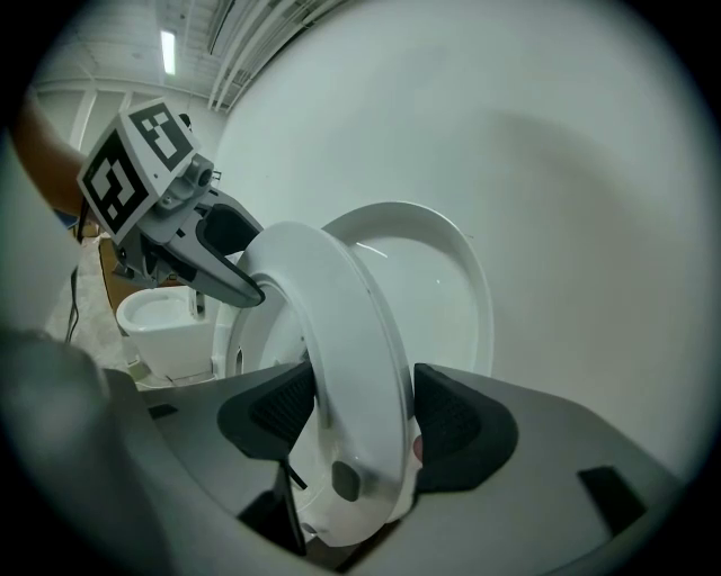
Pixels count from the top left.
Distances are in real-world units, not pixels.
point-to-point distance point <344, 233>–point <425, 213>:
137 mm
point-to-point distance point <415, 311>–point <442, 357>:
70 mm
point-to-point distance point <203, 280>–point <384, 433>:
164 mm
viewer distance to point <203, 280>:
108 mm
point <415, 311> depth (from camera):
228 mm
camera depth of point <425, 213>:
211 mm
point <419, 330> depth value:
219 mm
